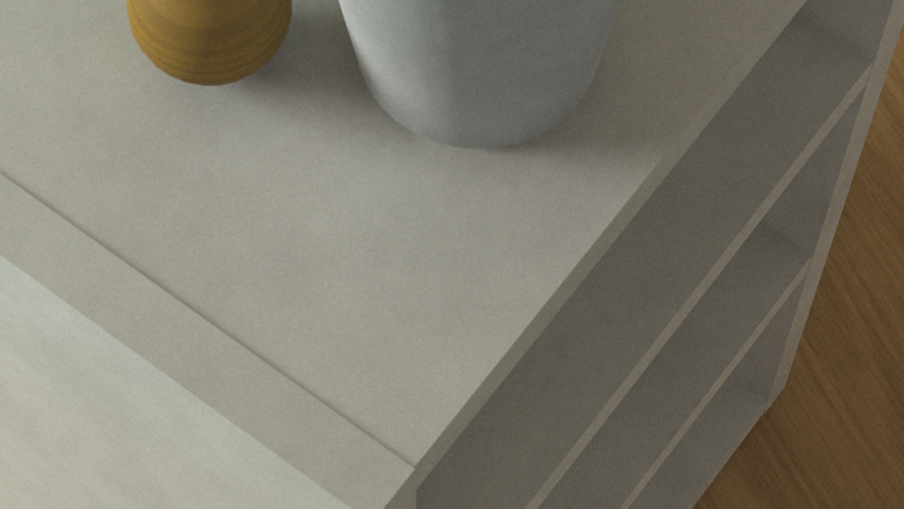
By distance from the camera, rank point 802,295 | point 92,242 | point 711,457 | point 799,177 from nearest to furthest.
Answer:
point 92,242 < point 799,177 < point 802,295 < point 711,457

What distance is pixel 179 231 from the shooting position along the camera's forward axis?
2.004ft

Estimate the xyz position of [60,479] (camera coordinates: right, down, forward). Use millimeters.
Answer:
(-120, 69, 777)

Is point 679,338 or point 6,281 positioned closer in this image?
point 6,281

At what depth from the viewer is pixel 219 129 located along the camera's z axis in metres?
0.622

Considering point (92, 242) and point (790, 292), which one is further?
point (790, 292)

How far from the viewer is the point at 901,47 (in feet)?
3.781

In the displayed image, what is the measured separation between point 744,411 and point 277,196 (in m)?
0.481

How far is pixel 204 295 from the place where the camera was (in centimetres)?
60.4

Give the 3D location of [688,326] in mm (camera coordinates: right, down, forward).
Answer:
(85, 26, 917)

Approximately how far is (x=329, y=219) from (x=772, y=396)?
48.8cm

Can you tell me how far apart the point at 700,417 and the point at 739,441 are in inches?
0.82

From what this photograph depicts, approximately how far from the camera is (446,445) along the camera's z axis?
0.601 meters

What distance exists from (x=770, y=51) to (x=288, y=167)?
0.761ft

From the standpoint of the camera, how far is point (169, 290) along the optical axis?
0.604 meters

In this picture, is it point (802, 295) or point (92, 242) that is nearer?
point (92, 242)

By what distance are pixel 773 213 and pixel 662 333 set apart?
0.581 ft

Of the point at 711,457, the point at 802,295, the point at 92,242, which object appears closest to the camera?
the point at 92,242

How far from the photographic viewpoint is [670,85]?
2.059 feet

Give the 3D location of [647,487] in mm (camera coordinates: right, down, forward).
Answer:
(80, 96, 1045)

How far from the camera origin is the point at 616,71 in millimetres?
629

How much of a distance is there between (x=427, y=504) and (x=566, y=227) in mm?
151

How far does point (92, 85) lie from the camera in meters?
0.627
